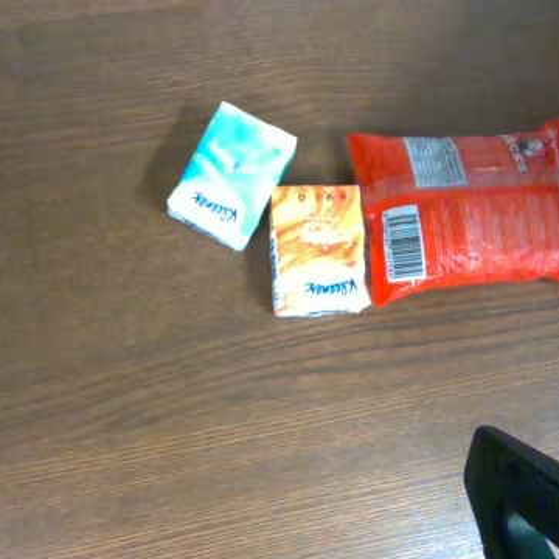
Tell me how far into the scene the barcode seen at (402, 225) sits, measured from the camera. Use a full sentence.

The estimated depth of the barcode seen at (402, 225) from the camera is 293 millimetres.

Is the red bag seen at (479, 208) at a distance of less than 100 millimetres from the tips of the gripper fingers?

no

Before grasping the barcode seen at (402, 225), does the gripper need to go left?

no

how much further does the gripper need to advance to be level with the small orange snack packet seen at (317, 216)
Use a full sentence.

Along the gripper's pointing direction, the small orange snack packet seen at (317, 216) lies ahead of the fingertips by 210 millimetres.

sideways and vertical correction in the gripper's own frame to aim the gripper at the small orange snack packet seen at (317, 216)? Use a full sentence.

It's 55 millimetres right and 24 millimetres down in the gripper's frame.

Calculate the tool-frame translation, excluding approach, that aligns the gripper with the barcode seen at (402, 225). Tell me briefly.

Go 105 millimetres right and 28 millimetres down.

